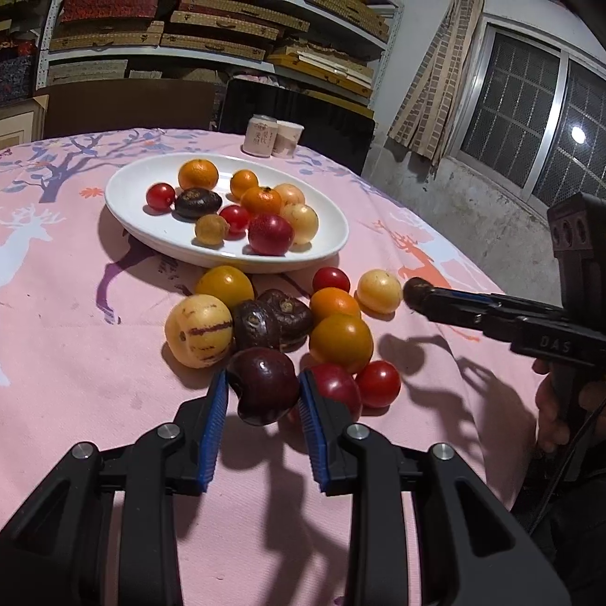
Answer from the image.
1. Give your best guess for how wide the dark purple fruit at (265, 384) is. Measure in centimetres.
2.5 cm
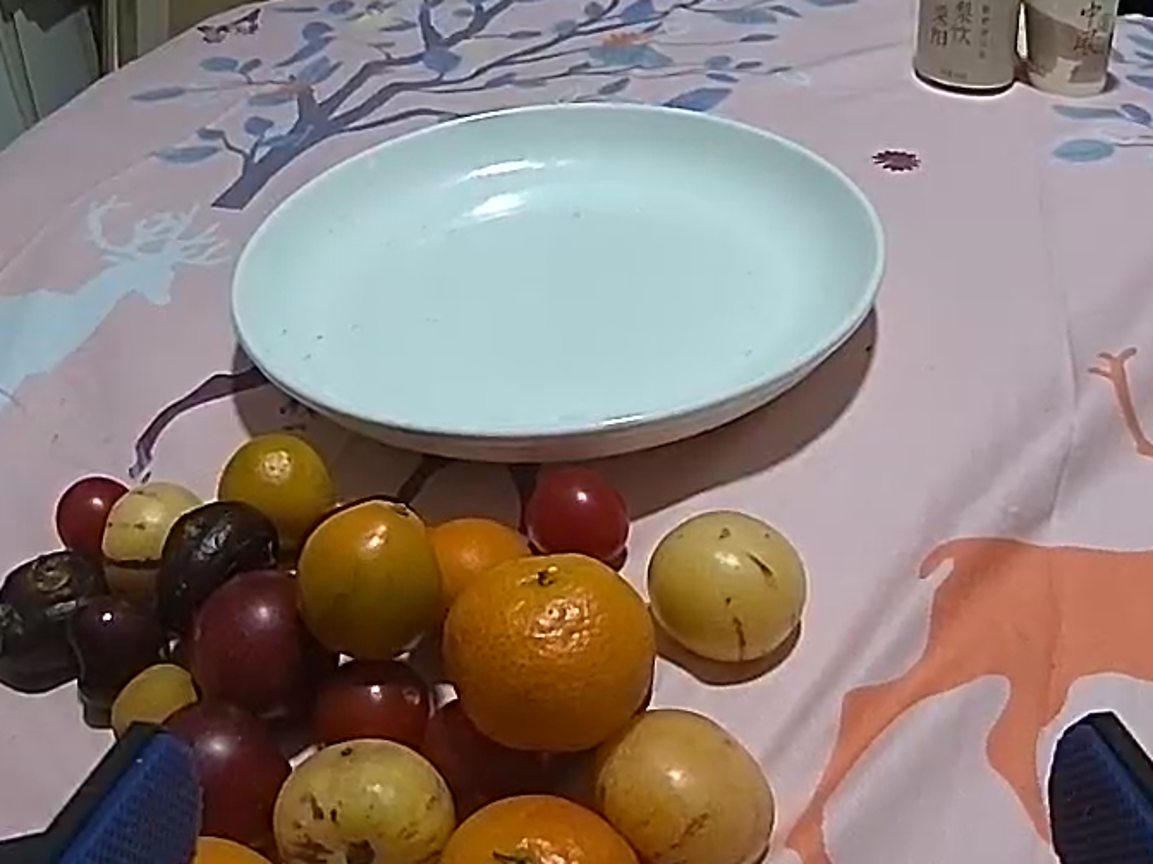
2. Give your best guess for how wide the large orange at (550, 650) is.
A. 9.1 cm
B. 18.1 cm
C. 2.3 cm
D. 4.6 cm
D
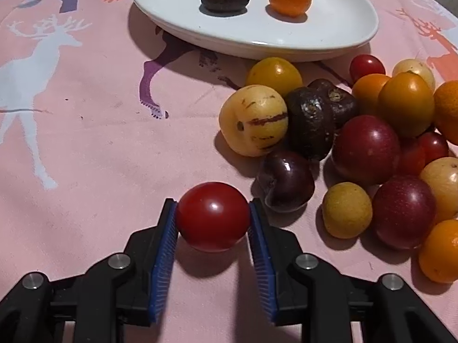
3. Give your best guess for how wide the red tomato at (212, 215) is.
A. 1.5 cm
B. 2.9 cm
B
